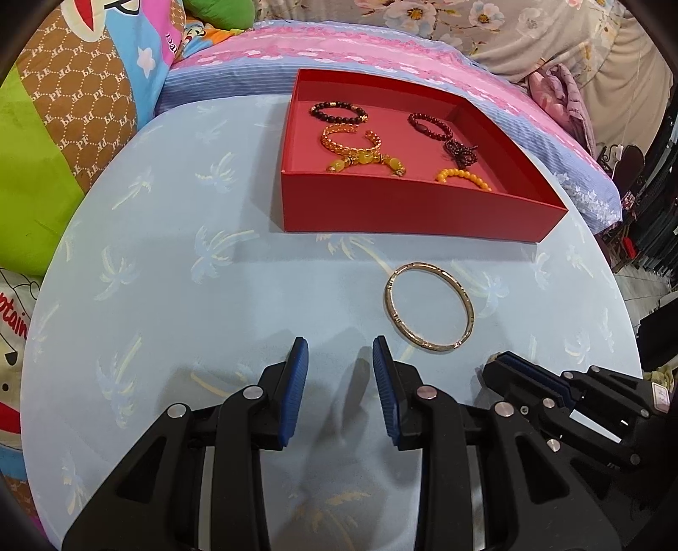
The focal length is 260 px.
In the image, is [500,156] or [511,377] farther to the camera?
[500,156]

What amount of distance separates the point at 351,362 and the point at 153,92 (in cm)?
46.2

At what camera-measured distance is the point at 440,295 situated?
0.526 feet

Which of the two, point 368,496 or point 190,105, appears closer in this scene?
point 368,496

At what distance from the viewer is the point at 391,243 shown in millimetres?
176

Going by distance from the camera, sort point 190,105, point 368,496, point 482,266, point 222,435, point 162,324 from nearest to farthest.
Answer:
point 222,435
point 368,496
point 162,324
point 482,266
point 190,105

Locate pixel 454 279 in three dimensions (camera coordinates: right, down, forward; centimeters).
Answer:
(7.9, 0.3, 16.6)

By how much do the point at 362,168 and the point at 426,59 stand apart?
63.9 cm

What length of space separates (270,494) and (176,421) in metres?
0.071

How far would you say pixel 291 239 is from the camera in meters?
0.167

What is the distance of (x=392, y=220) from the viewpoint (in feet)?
0.547

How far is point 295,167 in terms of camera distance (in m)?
0.206

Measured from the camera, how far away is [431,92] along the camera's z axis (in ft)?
0.927

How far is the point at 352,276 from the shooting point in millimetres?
159

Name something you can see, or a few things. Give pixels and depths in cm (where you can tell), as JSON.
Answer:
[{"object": "red tray", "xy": [415, 212], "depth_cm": 16.1}, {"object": "gold bangle", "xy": [428, 307]}]

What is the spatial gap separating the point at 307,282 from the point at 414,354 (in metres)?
0.074

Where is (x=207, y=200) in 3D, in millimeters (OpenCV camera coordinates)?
(-102, -58, 178)

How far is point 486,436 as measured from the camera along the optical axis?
62 millimetres
